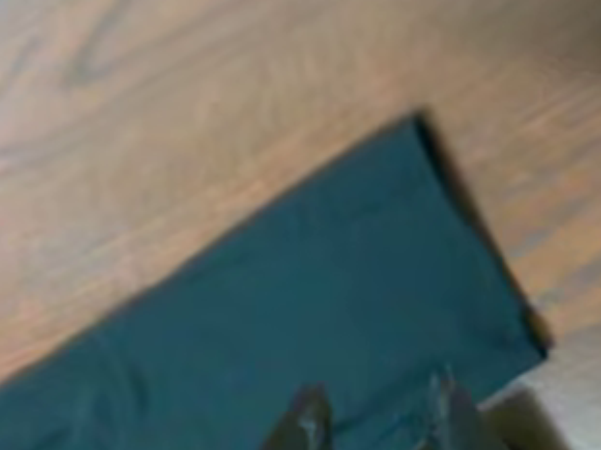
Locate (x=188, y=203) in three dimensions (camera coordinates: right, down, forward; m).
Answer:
(-0.060, -0.012, 0.356)

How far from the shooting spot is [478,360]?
262 mm

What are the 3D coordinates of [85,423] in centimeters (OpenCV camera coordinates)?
(-12.1, 11.3, 37.8)

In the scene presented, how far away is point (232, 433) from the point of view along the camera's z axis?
325 millimetres

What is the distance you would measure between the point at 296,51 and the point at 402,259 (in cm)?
12.5

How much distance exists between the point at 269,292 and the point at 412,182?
93 millimetres

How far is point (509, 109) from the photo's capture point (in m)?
0.265

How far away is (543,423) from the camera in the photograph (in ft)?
0.805

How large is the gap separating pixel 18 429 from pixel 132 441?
0.309ft

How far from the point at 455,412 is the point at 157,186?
311mm

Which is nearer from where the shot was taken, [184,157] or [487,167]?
[487,167]

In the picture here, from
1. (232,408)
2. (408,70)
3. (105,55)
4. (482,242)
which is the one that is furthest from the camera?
(105,55)

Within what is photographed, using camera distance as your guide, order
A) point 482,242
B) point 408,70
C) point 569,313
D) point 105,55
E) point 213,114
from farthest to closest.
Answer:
1. point 105,55
2. point 213,114
3. point 408,70
4. point 482,242
5. point 569,313

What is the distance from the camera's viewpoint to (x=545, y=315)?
249 mm

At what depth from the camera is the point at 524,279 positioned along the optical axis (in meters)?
0.255

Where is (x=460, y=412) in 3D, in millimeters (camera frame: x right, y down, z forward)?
(21, 24, 79)

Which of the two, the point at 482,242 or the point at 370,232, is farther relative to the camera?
the point at 370,232

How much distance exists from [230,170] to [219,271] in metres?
0.054

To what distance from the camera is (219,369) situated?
0.333 m

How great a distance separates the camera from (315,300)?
12.08 inches

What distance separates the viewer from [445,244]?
27.4cm

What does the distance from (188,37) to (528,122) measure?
0.206 m

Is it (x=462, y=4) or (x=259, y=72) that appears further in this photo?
(x=259, y=72)
